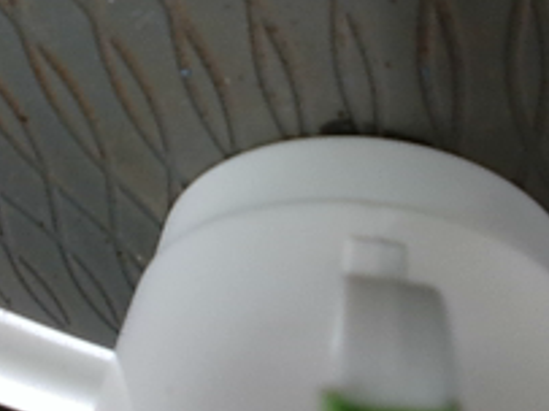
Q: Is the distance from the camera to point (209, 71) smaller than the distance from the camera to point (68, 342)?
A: Yes
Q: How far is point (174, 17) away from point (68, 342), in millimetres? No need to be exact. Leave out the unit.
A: 85
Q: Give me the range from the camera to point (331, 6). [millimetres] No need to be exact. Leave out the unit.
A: 92
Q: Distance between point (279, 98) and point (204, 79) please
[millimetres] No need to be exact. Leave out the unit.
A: 10
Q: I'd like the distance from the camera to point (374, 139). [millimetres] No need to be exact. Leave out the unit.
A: 108
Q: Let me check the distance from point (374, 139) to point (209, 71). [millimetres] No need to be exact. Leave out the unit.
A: 23
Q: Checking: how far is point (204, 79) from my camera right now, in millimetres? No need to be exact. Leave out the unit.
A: 104
